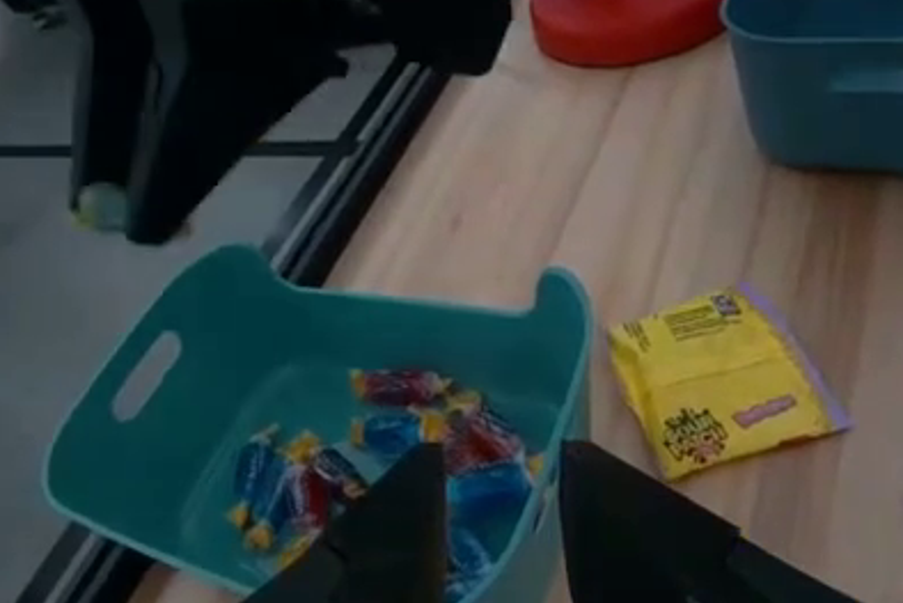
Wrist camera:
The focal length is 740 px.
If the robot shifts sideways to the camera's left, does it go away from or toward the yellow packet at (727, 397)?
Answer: Away from.
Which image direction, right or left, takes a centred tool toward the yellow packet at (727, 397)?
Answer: Right.
